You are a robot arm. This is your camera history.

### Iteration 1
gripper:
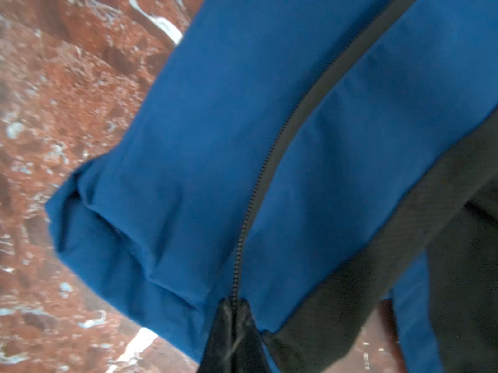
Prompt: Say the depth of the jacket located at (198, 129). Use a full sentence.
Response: The jacket located at (198, 129) sits 0.103 m from the camera.

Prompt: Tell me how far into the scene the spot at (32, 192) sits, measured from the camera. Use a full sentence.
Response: The distance between the lens and the spot at (32, 192) is 0.100 m.

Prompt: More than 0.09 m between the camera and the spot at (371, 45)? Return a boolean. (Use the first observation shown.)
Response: true

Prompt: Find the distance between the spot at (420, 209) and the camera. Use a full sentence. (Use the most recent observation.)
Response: The photo places the spot at (420, 209) at a depth of 0.111 m.


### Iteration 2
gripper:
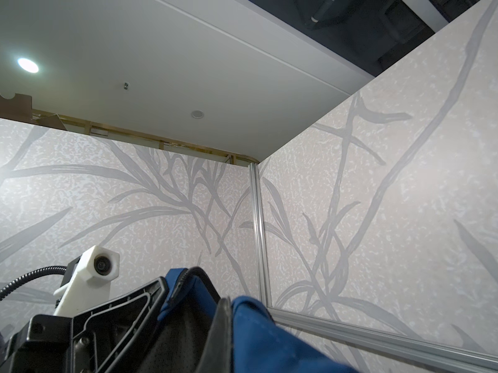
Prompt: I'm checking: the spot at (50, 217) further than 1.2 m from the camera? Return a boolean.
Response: false

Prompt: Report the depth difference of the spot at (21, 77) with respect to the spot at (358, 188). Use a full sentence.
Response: Along the optical axis, the spot at (21, 77) lies beyond the spot at (358, 188) by 1.018 m.

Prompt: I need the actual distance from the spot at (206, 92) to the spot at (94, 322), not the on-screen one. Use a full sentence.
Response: The 3D distance between the spot at (206, 92) and the spot at (94, 322) comes to 2.093 m.


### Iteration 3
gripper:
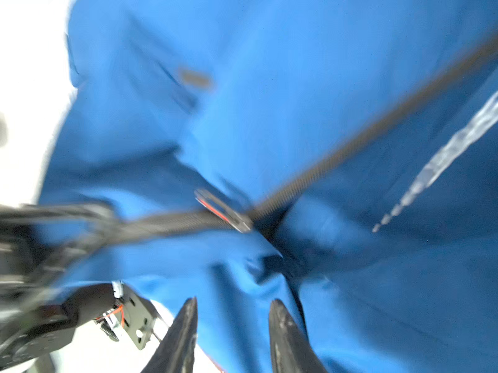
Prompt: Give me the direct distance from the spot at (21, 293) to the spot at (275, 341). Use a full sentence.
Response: The spot at (275, 341) lies at a distance from the spot at (21, 293) of about 0.159 m.

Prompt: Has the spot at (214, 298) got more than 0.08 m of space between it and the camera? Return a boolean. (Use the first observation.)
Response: true

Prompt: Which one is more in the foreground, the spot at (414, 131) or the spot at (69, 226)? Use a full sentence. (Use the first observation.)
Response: When the spot at (414, 131) and the spot at (69, 226) are compared by distance to the camera, the closer is the spot at (69, 226).


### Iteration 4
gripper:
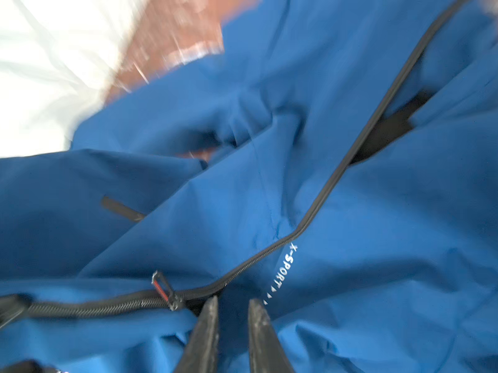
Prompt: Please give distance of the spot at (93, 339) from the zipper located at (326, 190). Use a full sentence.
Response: Going straight from the spot at (93, 339) to the zipper located at (326, 190) covers 0.211 m.

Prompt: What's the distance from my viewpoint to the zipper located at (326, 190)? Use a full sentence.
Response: The distance between the lens and the zipper located at (326, 190) is 0.211 m.

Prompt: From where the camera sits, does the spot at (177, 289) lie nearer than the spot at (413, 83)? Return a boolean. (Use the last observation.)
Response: true

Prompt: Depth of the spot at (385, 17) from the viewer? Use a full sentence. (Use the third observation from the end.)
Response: The camera sees the spot at (385, 17) at a depth of 2.175 m.

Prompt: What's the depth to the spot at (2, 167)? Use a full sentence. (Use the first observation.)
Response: The range from the camera to the spot at (2, 167) is 0.096 m.

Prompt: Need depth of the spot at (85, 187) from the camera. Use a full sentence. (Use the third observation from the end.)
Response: The spot at (85, 187) has a depth from the camera of 0.587 m.

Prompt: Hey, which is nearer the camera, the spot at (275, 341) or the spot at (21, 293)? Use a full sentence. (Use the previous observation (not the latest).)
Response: In the depth comparison of the spot at (275, 341) and the spot at (21, 293), the closer one is the spot at (275, 341).

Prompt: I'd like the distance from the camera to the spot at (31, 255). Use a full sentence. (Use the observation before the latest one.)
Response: The spot at (31, 255) appears at a camera distance of 0.127 m.

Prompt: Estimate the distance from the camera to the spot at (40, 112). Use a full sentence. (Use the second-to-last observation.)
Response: In camera coordinates, the spot at (40, 112) has a depth of 0.389 m.

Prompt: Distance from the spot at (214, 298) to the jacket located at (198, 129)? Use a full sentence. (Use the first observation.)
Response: Going straight from the jacket located at (198, 129) to the spot at (214, 298) covers 0.085 m.

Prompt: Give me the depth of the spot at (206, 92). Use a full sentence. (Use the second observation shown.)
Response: The spot at (206, 92) lies at roughly 1.991 m from the camera.

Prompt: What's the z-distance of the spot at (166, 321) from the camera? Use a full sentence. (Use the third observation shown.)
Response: Along the camera's viewing axis, the spot at (166, 321) is 0.276 m out.

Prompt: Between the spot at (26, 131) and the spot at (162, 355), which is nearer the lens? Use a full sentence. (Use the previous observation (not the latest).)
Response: In the depth comparison of the spot at (162, 355) and the spot at (26, 131), the closer one is the spot at (162, 355).

